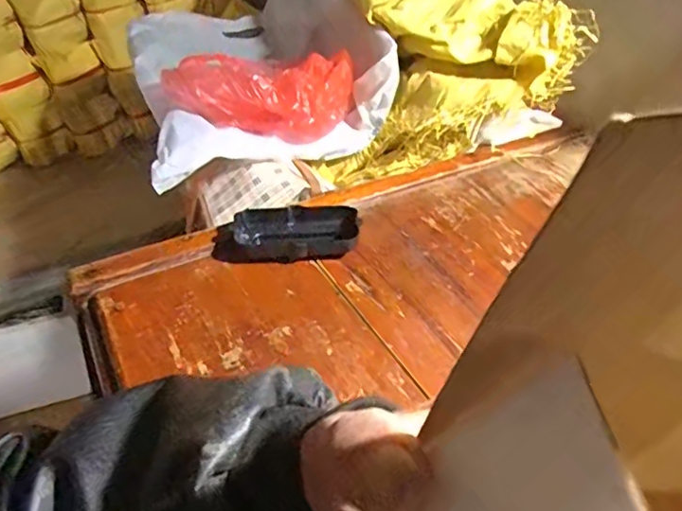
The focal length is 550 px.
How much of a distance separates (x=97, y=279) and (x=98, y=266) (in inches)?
0.52

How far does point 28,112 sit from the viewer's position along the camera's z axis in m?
1.194

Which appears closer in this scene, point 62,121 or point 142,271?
point 142,271

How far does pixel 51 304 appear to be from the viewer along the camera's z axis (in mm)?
1111

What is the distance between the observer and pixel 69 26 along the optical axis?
1.145m

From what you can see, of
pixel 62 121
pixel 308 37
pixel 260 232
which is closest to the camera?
pixel 260 232

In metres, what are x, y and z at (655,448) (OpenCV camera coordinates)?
(0.076, 0.047, 0.131)

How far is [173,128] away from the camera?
608mm

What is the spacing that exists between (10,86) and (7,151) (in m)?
0.142

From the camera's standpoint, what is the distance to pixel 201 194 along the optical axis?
0.656 meters

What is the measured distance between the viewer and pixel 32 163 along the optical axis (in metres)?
1.255

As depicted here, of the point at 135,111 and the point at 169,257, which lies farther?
the point at 135,111

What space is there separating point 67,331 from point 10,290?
0.236 meters

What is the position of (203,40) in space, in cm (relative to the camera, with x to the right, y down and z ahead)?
(-23.5, -36.6, 94.7)

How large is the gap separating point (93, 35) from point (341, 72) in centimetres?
83.7

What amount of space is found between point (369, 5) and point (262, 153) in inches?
8.44

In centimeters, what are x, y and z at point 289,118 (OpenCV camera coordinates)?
(-5.8, -15.2, 61.4)

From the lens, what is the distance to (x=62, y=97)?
47.31 inches

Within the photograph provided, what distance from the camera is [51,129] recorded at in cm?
122.8

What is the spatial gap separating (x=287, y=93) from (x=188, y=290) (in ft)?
0.866

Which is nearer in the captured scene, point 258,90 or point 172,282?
point 172,282

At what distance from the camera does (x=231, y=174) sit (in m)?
0.642

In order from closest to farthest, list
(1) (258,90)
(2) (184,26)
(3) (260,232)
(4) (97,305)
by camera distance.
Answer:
(4) (97,305), (3) (260,232), (1) (258,90), (2) (184,26)
